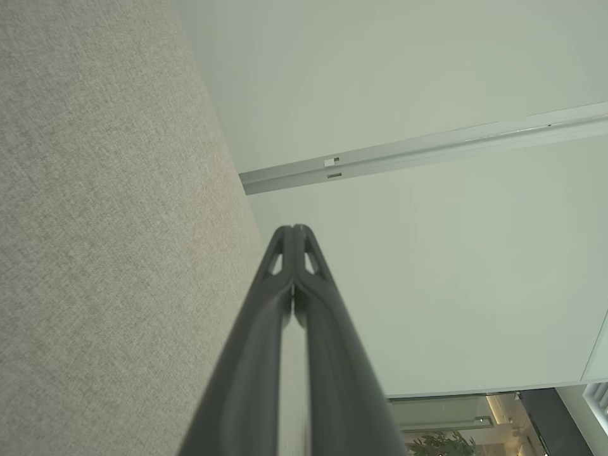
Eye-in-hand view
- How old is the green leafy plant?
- I can't tell the plant's age from the photo.
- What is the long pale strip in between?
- The long pale strip is between two large white panels.
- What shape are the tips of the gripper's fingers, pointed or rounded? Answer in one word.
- Rounded
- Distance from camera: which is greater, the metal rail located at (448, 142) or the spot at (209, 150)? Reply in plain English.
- That would be the metal rail located at (448, 142).
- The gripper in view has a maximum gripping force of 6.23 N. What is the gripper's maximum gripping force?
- The gripper's maximum gripping force is 6.23 N.
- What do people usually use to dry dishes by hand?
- A dish towel
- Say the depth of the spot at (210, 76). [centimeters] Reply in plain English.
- About 65.1 centimeters.
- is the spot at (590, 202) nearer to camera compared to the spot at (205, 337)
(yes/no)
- No
